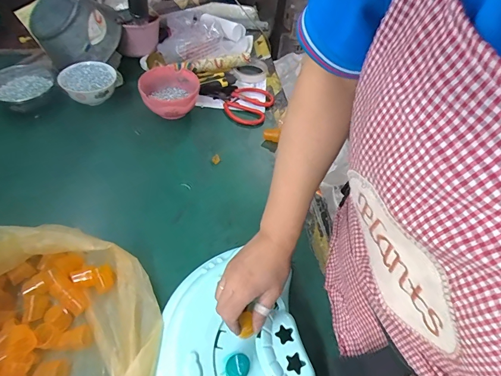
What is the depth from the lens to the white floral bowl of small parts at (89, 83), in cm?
69.2
